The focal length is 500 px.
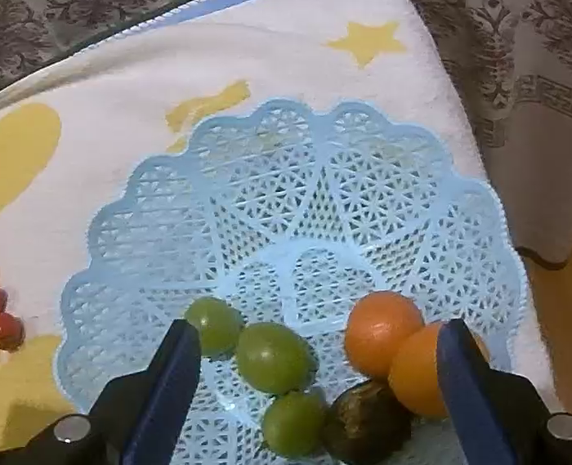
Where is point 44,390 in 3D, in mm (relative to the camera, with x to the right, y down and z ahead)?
(-159, 105, 293)

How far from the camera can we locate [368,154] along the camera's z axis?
0.249m

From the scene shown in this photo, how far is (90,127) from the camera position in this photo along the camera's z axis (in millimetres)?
398

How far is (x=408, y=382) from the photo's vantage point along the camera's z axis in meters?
0.182

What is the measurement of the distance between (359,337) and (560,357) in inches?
30.79

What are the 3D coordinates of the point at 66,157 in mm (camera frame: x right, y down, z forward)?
(-186, -61, 393)

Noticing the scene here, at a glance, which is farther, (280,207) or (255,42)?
(255,42)

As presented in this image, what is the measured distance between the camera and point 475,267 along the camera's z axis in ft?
0.678

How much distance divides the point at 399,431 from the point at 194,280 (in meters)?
0.141

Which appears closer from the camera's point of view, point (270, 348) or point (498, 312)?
point (498, 312)

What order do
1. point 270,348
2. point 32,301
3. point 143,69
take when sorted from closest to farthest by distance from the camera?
point 270,348
point 32,301
point 143,69

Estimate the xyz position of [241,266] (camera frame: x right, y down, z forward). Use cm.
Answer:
(-2.5, 1.9, 27.9)

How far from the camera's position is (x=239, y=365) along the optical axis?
0.725 feet

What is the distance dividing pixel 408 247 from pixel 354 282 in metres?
0.033

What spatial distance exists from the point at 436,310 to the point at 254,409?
0.331 ft

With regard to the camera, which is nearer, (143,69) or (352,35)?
(352,35)

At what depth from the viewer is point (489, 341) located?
0.605 ft

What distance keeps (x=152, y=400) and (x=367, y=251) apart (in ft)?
0.602

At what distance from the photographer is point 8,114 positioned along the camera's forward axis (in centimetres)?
47.3

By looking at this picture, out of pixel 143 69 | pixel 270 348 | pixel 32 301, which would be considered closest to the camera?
pixel 270 348

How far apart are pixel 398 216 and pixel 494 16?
0.911ft

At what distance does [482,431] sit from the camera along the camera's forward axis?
0.084 m

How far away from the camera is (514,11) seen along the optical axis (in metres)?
0.400
